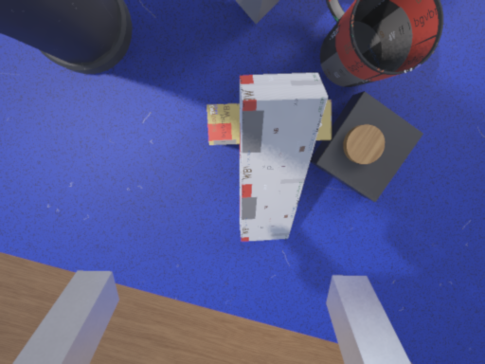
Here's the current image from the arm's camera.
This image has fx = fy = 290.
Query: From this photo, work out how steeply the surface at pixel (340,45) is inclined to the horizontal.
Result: Approx. 88 deg
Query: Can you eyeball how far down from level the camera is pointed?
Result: Approx. 80 deg
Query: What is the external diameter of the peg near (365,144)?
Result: Approx. 3.8 cm
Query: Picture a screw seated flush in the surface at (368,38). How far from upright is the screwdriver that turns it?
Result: Approx. 0 deg
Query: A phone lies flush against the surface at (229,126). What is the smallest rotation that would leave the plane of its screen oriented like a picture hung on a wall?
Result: Approx. 90 deg
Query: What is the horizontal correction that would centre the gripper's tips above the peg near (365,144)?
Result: Approx. 14.5 cm
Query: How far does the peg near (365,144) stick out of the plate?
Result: Approx. 0.8 cm
